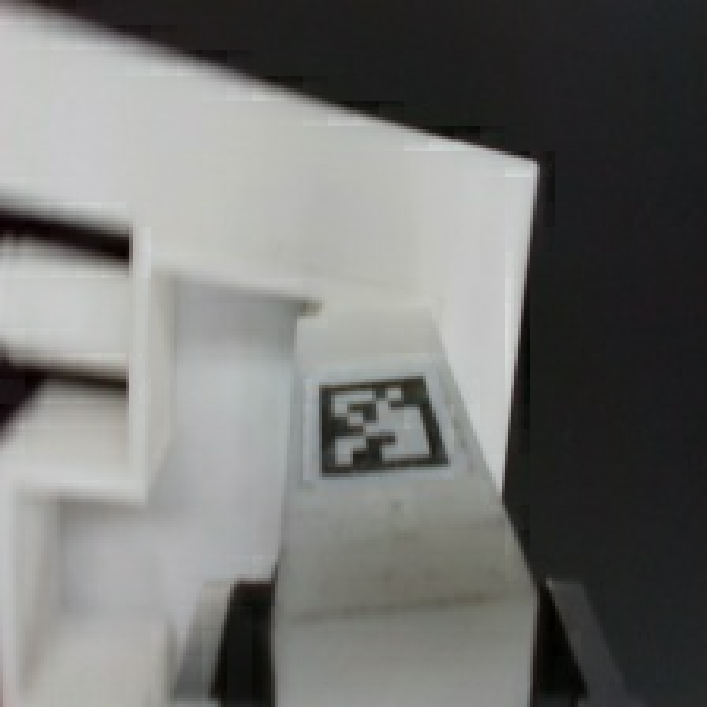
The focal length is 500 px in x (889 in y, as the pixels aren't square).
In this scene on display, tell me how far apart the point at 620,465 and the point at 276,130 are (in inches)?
4.99

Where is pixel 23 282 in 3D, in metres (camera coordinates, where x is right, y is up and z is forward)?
(-0.082, 0.009, 0.123)

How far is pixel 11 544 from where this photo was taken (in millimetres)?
122

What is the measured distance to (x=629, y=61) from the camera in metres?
0.148

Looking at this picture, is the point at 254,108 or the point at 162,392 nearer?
the point at 254,108

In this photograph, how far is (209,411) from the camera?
0.148m

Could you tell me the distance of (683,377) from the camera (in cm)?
16.3

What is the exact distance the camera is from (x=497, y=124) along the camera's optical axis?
5.77 inches

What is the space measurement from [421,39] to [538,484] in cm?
8.7

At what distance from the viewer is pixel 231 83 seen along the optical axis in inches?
4.41

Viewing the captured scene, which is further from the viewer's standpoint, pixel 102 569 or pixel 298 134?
pixel 102 569

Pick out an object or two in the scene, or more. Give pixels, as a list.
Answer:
- tagged block (383, 430)

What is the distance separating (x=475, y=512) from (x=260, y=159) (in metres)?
0.071

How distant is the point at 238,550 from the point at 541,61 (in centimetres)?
12.2

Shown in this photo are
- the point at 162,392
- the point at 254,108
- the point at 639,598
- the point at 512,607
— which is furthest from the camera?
the point at 639,598

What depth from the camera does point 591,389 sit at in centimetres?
16.0

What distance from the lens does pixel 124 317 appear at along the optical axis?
0.127 meters

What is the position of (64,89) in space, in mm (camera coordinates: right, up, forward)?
(-64, 32, 109)
